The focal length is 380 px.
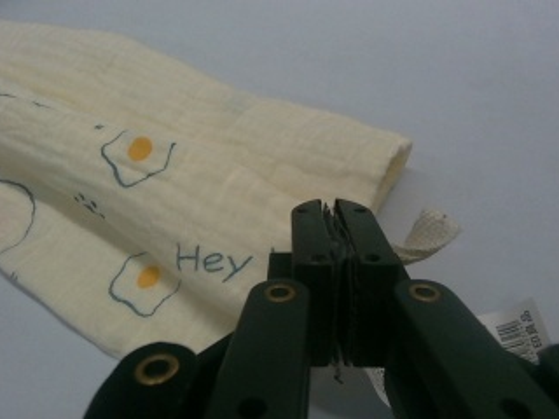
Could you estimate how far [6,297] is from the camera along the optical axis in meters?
0.163

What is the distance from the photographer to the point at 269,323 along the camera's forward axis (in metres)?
0.063

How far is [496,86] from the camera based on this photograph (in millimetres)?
191

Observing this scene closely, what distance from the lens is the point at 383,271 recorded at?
0.248 feet

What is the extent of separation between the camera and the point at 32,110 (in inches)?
7.10

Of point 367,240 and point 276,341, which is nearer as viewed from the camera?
point 276,341

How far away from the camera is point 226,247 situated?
0.127 m

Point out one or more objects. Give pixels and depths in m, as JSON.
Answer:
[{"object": "barcode label", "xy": [516, 329], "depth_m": 0.122}, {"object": "small woven tag", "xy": [430, 233], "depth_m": 0.138}]

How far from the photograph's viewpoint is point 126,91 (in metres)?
0.206

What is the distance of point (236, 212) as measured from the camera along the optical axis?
13.6 centimetres

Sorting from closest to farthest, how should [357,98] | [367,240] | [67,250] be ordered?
1. [367,240]
2. [67,250]
3. [357,98]

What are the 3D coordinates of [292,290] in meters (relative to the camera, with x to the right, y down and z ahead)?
(0.003, 0.015, 0.072)

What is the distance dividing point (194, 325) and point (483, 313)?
10.1 cm

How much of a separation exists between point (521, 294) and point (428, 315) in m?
0.091

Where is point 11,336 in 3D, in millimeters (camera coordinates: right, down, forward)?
(-105, 50, 153)

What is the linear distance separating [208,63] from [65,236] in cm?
13.2

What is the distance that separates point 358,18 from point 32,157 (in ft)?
0.674
